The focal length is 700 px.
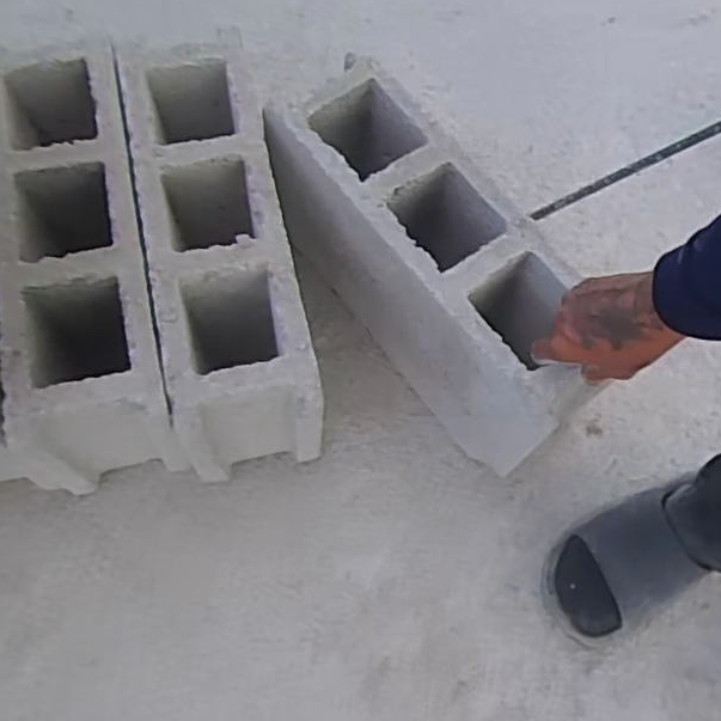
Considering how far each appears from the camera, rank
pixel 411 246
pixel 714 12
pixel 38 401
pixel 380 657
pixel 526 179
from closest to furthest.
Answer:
pixel 38 401 < pixel 411 246 < pixel 380 657 < pixel 526 179 < pixel 714 12

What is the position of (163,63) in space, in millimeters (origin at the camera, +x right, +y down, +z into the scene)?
(-184, -277, 659)

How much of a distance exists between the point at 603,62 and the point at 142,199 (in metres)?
0.670

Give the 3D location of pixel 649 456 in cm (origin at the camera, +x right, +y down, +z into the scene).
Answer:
(31.1, 10.3, 75.7)

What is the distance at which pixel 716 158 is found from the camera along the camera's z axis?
879 mm

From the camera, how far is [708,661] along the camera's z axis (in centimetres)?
68.8

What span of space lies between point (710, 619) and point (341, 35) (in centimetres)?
80.4

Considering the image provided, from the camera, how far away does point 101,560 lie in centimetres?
68.2

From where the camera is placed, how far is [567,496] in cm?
72.9

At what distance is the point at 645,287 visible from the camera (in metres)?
0.485

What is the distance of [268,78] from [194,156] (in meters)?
0.317

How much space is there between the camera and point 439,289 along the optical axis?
598 mm

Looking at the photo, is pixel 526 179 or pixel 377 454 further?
pixel 526 179

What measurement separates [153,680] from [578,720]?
39.8 cm

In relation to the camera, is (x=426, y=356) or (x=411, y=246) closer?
(x=411, y=246)

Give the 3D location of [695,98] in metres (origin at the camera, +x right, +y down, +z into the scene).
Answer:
(0.446, -0.349, 0.942)

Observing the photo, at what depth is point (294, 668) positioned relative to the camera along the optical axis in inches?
25.94

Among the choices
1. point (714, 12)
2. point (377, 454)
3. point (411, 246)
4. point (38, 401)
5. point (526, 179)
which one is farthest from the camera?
point (714, 12)

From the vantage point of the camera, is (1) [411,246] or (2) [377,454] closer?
(1) [411,246]

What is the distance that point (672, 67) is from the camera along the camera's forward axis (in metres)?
0.957

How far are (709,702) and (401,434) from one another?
1.281 feet

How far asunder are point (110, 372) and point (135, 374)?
19 millimetres

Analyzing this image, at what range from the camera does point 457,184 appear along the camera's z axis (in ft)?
2.137
